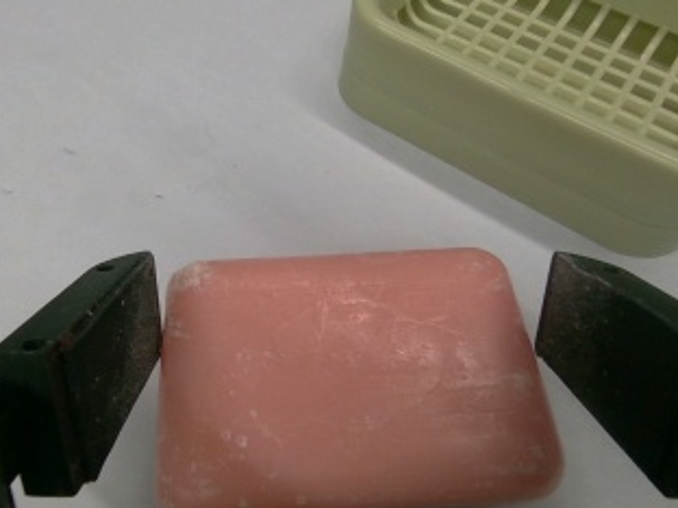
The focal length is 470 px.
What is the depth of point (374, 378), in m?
0.090
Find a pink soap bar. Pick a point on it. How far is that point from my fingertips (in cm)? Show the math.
Where the fingertips would meet: at (347, 287), depth ≈ 11.2 cm
Pink soap bar: at (353, 402), depth ≈ 8.8 cm
Ahead = object depth - fingertip depth = 8.8 - 11.2 = -2.4 cm
Right of the fingertips ≈ -0.1 cm
Down from the fingertips ≈ 2.0 cm
Straight-line distance = sqrt(ahead^2 + right^2 + down^2) = sqrt((-2.4)^2 + (-0.1)^2 + 2.0^2) = 3.1 cm
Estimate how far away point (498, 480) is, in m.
0.084
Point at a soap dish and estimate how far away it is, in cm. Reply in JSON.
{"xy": [526, 87], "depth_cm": 12.5}
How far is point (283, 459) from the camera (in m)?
0.084
